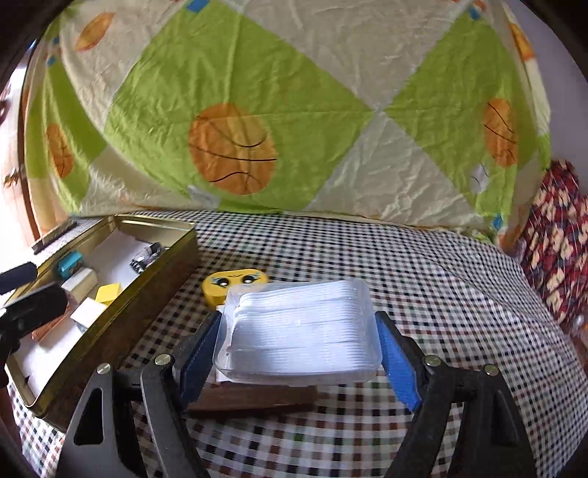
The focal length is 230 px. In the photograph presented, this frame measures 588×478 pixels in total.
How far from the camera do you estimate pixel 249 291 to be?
0.12 meters

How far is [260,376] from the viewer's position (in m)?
0.09

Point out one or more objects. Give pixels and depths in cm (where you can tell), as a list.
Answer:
- tin [165, 279]: 20.6 cm
- brown bar [254, 399]: 11.7 cm
- checked table [423, 279]: 27.5 cm
- yellow face box [235, 285]

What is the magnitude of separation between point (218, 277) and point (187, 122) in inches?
11.05

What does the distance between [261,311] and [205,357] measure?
39 millimetres

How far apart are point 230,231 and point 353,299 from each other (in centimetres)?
28.8

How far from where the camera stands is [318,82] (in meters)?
0.28

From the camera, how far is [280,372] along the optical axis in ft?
0.29

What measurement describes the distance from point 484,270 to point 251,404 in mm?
406

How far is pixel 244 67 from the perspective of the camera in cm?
25.9

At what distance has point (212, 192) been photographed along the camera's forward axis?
0.38 metres

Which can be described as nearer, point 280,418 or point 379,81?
point 280,418

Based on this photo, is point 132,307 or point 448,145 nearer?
point 132,307

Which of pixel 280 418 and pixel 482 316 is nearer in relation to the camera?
pixel 280 418

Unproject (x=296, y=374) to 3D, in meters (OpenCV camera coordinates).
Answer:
(0.000, 0.053, 0.089)

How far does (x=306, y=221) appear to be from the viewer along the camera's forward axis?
0.41 meters

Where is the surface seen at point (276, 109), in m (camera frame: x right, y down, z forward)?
(-0.031, -0.224, 0.300)

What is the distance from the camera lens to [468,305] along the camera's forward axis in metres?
0.23
